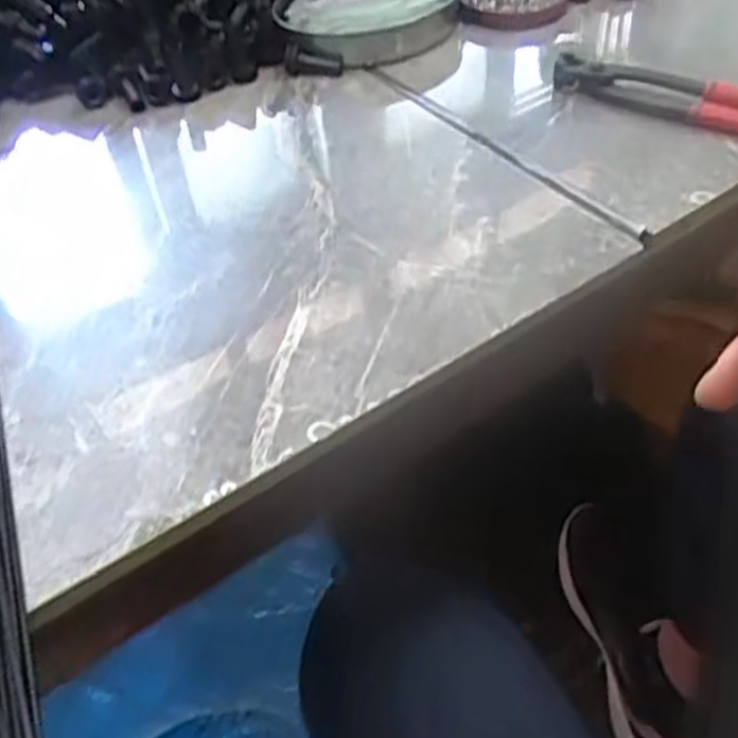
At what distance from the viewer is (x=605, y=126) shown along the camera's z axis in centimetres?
48.4

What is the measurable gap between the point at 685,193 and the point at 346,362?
0.683 feet

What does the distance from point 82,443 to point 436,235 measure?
0.648 ft

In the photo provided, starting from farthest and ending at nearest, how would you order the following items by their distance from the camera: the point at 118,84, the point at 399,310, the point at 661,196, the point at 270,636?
the point at 270,636 > the point at 118,84 > the point at 661,196 > the point at 399,310

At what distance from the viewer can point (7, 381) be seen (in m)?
0.383

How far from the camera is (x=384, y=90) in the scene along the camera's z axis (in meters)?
0.538

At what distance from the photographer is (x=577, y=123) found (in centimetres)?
48.7

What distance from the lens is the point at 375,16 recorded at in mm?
580

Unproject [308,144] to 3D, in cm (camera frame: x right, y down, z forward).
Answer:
(-3.6, -13.4, 49.7)

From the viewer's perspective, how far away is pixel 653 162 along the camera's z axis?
452 millimetres

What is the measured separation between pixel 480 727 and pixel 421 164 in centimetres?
29.9

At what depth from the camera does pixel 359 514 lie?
49.10 inches

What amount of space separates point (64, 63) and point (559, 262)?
0.365 meters

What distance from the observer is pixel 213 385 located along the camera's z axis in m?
0.374

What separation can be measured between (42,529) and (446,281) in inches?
8.10

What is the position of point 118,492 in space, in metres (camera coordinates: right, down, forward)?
(-0.097, 0.048, 0.336)

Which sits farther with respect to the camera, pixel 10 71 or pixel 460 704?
pixel 10 71

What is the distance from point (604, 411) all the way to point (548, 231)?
2.730ft

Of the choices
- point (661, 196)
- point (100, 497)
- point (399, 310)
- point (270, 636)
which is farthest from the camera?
point (270, 636)

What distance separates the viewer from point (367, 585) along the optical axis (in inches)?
21.19

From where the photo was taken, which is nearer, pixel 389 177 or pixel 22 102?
pixel 389 177

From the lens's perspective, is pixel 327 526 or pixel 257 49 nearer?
pixel 257 49

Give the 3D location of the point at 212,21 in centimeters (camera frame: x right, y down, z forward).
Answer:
(-10.4, -23.2, 55.2)
